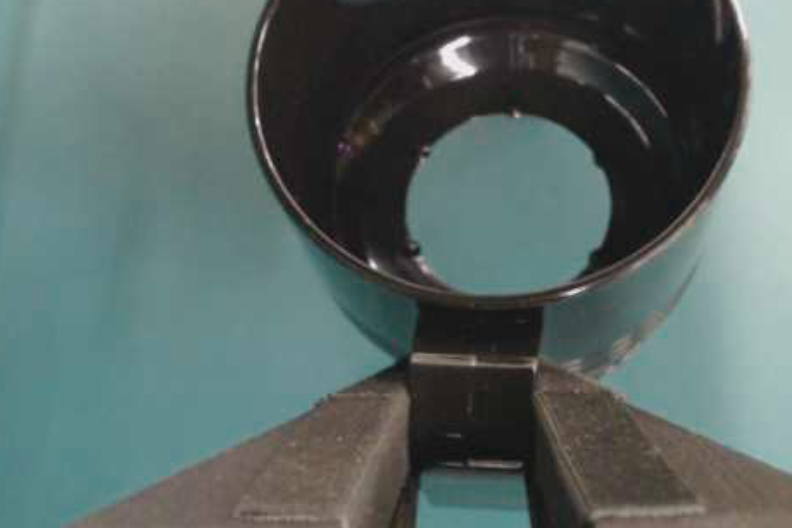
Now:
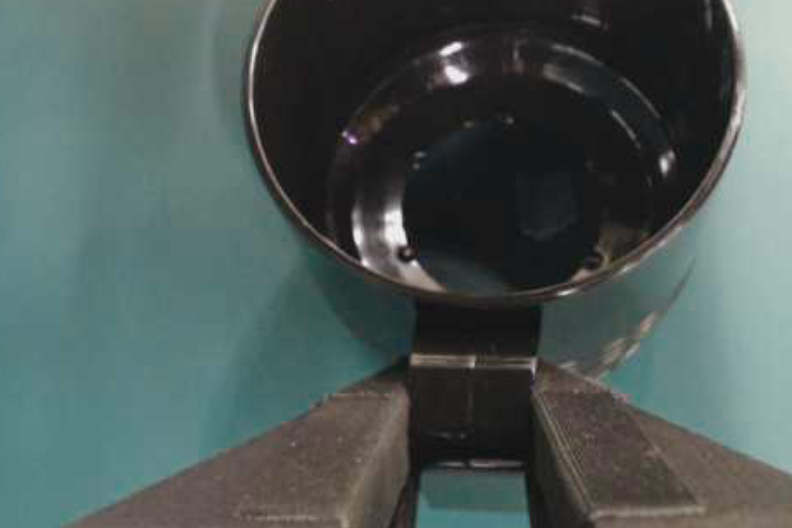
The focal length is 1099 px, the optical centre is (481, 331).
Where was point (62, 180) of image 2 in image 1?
[165, 305]
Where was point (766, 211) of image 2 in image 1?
[766, 340]
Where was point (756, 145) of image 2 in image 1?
[757, 284]
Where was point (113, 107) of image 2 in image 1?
[208, 244]
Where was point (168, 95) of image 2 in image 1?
[255, 234]
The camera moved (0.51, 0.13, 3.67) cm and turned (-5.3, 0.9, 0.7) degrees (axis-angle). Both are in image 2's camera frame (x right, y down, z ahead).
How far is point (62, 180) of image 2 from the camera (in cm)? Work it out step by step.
Same point in image 1: (165, 305)
Lens distortion: small
With the camera's turn undone = (165, 305) rotated by (5.3, -0.9, -0.7) degrees = (143, 206)
Shift in x = 143 - 62 = 81 px
Pixels from centre = 143 - 481 = -338 px
Depth = (focal length * move right - pixels from centre * move ahead) / shift = (1099 * 0.51 - (-338) * 3.67) / 81 = (560.49 - (-1240.46)) / 81 = 1800.95 / 81 = 22.2 cm
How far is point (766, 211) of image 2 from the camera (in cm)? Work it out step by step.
Same point in image 1: (766, 340)
Lens distortion: small
With the camera's turn undone = (766, 340) rotated by (5.3, -0.9, -0.7) degrees = (748, 235)
Shift in y = 235 - 211 = 24 px
Pixels from centre = 235 - 331 = -96 px
Depth = (focal length * move down - pixels from centre * move ahead) / shift = (1099 * 0.13 - (-96) * 3.67) / 24 = (142.87 - (-352.32)) / 24 = 495.19 / 24 = 20.6 cm
